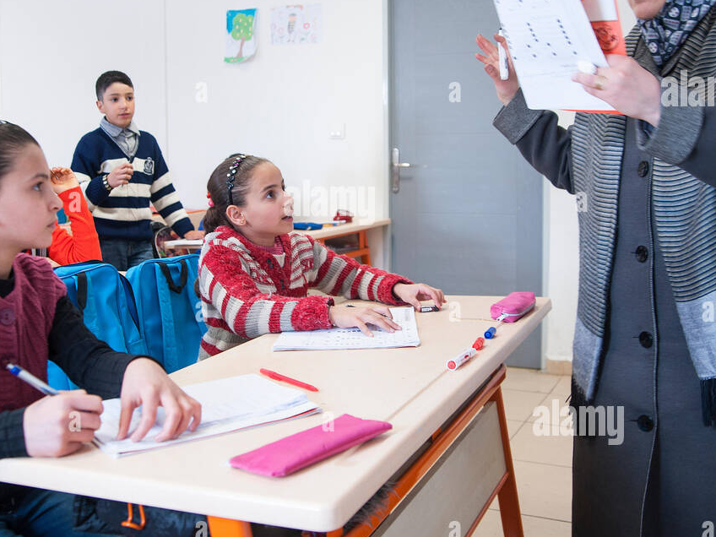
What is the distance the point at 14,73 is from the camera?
213 inches

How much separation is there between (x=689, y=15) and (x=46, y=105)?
4.91m

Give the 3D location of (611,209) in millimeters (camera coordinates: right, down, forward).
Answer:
(455, -106, 1391)

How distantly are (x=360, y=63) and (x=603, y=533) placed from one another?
3.37 m

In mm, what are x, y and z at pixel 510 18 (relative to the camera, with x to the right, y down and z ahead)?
(247, -406, 1239)

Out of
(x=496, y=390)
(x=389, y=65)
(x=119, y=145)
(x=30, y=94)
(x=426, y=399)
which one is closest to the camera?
(x=426, y=399)

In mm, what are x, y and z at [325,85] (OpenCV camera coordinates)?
(-193, -1079, 4481)

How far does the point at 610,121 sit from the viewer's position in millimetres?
1405

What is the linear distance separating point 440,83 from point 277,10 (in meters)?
1.12

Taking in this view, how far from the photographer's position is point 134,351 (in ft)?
6.51

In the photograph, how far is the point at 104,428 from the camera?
1043 mm

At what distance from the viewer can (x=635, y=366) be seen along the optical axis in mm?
1402

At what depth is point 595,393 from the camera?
1.47 metres

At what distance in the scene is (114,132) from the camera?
3639mm

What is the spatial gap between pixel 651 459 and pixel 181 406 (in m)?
0.85

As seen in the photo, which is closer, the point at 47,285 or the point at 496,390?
the point at 47,285

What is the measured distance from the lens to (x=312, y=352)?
149 cm

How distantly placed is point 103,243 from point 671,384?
9.46 feet

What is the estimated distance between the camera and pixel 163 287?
2084 millimetres

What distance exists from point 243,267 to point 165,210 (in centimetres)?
216

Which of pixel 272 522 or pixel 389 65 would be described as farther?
pixel 389 65

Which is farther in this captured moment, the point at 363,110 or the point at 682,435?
the point at 363,110

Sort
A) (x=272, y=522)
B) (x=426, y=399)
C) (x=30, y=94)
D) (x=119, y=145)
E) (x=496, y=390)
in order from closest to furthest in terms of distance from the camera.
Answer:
(x=272, y=522)
(x=426, y=399)
(x=496, y=390)
(x=119, y=145)
(x=30, y=94)
